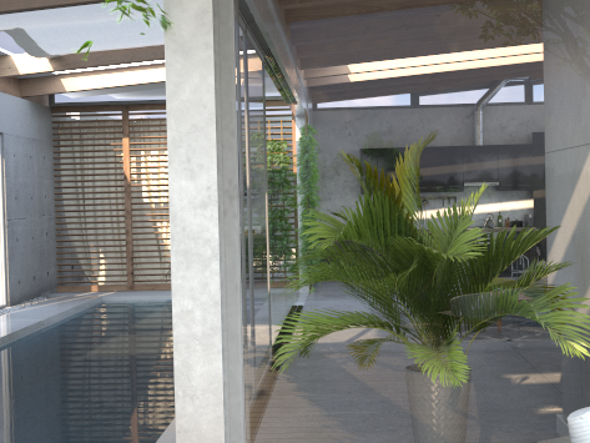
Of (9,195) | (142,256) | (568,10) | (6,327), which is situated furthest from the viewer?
(142,256)

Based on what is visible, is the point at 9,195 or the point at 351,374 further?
the point at 9,195

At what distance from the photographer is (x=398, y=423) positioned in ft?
15.3

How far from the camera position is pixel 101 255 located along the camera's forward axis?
18.7 meters

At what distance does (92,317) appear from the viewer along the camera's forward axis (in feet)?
48.5

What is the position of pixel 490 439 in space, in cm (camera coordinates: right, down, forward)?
(83, 92, 466)

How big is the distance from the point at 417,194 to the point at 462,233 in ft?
0.83

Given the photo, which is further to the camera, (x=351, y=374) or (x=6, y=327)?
(x=6, y=327)

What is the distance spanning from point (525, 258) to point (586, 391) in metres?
0.61

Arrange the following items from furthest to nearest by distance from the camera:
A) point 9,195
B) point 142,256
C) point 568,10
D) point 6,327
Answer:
point 142,256 → point 9,195 → point 6,327 → point 568,10

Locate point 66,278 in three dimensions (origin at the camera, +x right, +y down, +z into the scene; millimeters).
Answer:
(-3937, 991, 19056)

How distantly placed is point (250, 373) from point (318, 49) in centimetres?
140

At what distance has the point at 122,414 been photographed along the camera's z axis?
7.99m

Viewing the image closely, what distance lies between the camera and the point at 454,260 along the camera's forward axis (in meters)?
4.65

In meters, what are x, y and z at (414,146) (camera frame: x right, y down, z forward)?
(0.50, -0.31, 4.64)

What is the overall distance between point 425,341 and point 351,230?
0.56 m

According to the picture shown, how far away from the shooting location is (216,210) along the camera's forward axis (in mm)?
4633

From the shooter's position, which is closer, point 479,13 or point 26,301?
point 479,13

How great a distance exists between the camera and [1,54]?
1436cm

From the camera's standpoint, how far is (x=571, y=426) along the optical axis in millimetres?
3524

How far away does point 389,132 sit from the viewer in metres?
4.65

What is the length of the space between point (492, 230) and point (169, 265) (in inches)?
573

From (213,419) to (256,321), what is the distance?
1.48ft
